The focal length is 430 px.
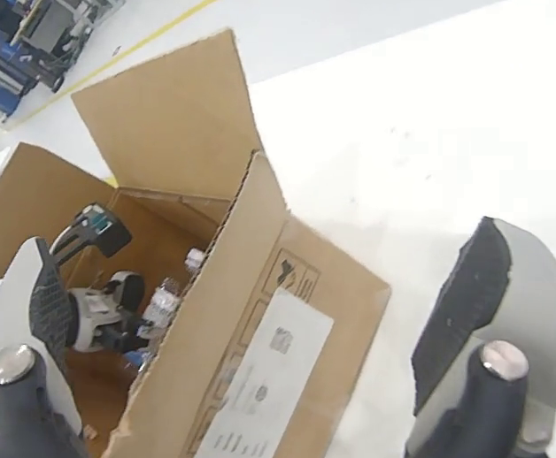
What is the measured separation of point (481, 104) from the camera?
0.42 meters

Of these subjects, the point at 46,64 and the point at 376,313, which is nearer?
the point at 376,313

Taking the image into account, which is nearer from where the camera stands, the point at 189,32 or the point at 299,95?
the point at 299,95

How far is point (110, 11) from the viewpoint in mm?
4706

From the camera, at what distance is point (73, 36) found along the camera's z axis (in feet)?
15.56

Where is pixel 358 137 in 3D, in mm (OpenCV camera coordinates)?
(92, -109, 512)

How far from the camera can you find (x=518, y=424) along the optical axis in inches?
2.78

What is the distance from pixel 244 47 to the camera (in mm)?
2352

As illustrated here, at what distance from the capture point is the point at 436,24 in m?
0.50

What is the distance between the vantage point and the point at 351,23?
5.985ft

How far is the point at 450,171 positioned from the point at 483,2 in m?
1.32

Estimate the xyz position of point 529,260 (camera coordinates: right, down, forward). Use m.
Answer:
(0.051, 0.007, 0.087)

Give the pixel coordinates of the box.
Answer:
(237,322)

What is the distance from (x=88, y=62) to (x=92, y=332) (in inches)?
191.07

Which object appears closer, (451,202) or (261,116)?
(451,202)

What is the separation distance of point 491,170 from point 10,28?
564.9 cm

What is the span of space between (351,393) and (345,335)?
0.201 feet

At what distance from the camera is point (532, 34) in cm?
41.2
